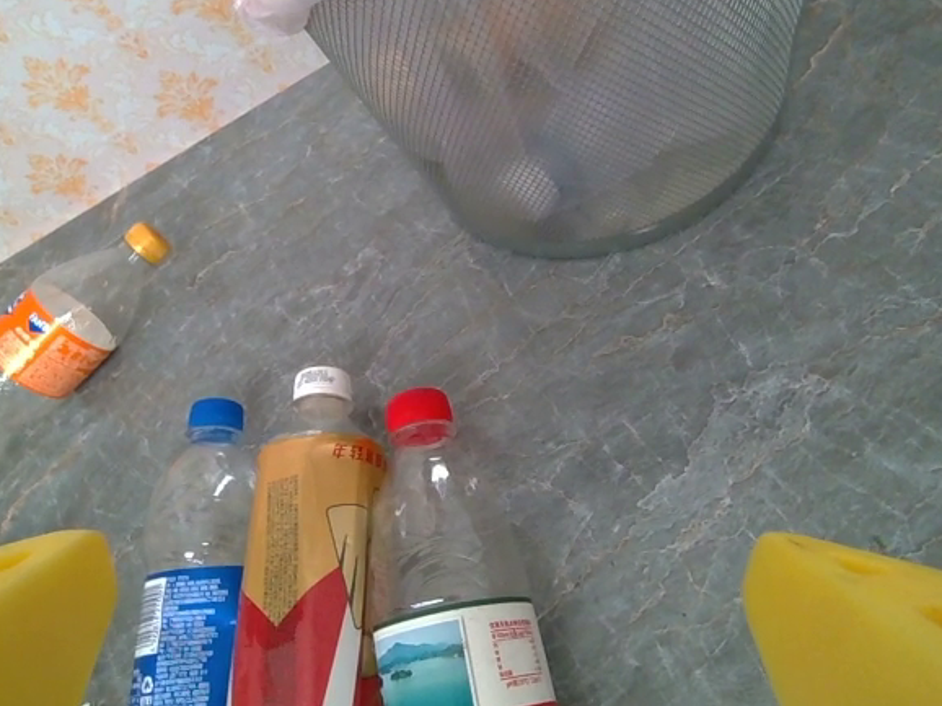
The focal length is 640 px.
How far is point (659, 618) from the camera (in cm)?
26.0
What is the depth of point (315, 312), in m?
0.412
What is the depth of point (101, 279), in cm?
44.1
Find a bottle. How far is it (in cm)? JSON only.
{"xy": [458, 641], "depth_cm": 22.9}
